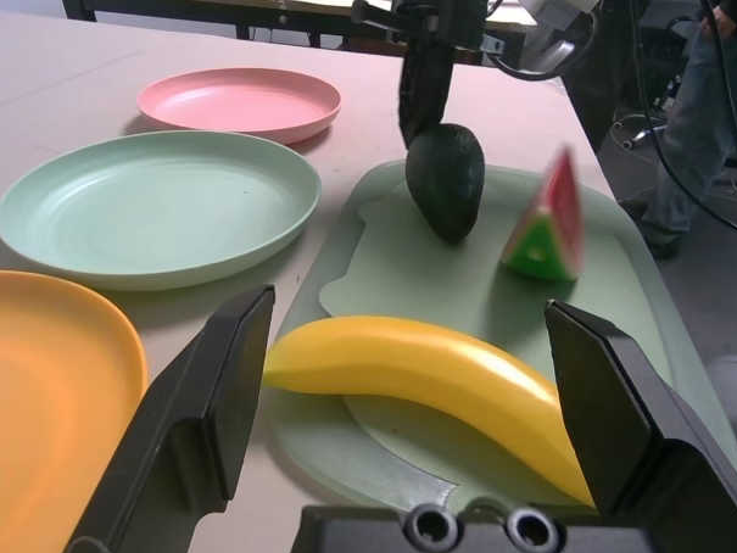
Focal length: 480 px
For this image, determine the depth of the surface at <234, 366>.
Answer: 0.091 meters
For this image, determine the depth of the surface at <277, 474>.
Answer: 0.182 meters
Between the surface at <55, 143> and the surface at <724, 502>, which is at greater depth?
Answer: the surface at <55, 143>
Is the surface at <338, 26> or the surface at <206, 200> the nearer one?
Answer: the surface at <206, 200>
How much distance lies between the surface at <724, 502> and the surface at <559, 102>, point to point?
Answer: 0.611 meters
Has the surface at <559, 102> got more than 0.8 meters of space between it and the camera?
Answer: no
